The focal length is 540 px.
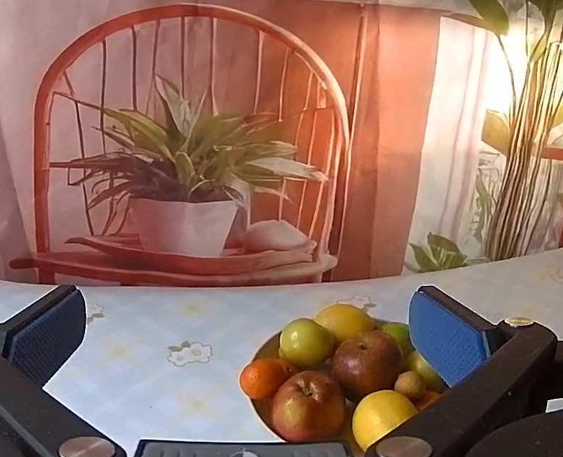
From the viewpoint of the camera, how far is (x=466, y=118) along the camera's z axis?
2.315 feet

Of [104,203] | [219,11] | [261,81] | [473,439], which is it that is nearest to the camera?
[473,439]

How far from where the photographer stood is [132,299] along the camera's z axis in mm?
602

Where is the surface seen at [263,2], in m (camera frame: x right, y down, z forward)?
(-0.019, -0.258, 0.580)

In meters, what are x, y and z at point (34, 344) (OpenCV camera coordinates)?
(-0.054, 0.027, 0.109)

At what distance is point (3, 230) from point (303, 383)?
484 mm

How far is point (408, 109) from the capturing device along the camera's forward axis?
2.238 ft

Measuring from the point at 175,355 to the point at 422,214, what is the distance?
0.424 metres

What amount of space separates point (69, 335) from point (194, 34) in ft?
1.721

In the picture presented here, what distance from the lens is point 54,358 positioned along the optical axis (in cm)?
11.8

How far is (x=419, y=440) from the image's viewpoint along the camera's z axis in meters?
0.066

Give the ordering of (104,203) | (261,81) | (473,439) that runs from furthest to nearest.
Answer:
(104,203), (261,81), (473,439)

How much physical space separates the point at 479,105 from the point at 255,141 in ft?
1.036

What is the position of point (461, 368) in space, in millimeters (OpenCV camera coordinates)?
(40, 32, 112)

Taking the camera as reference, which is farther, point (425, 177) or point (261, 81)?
point (425, 177)

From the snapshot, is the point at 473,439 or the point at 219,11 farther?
the point at 219,11

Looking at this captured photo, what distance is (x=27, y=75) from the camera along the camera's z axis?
0.576 meters

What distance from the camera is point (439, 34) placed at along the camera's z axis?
0.637 metres

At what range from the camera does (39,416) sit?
6.9cm

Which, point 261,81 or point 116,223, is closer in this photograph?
point 261,81

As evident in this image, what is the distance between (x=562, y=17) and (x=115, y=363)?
72.3 centimetres

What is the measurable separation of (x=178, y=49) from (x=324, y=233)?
318mm

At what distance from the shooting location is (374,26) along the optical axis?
616 millimetres
